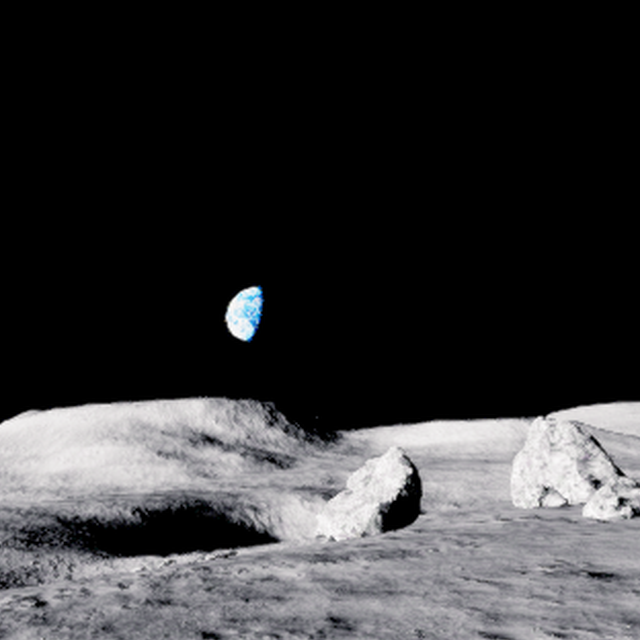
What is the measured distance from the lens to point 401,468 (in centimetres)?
4313

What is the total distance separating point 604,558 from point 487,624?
6.20 metres

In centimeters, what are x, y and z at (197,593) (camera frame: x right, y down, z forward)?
(-275, 620, 1396)

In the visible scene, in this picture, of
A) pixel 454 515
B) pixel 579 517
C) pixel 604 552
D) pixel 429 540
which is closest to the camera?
pixel 604 552

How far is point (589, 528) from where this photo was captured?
20699 mm

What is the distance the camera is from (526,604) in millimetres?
10483

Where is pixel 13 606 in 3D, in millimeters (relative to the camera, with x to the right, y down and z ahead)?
(-7298, 6896, 14547)

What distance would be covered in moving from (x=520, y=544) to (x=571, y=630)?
9.00m

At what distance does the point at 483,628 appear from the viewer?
29.8ft

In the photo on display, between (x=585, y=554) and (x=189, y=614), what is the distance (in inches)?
354

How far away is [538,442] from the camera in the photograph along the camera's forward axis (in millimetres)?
42581

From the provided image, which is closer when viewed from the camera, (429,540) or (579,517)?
(429,540)

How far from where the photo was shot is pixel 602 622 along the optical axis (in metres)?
8.99

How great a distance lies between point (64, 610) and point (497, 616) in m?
8.86

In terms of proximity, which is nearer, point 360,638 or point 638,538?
point 360,638

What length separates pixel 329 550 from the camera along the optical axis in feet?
73.1

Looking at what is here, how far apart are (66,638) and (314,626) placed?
161 inches

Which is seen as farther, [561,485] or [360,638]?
[561,485]

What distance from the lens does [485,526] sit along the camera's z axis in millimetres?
24589

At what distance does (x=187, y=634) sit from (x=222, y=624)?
759mm

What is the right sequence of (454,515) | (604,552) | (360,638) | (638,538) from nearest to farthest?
1. (360,638)
2. (604,552)
3. (638,538)
4. (454,515)

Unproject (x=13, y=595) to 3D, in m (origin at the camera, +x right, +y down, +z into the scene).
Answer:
(-8.77, 8.00, 17.51)

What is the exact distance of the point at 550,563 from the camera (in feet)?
46.9
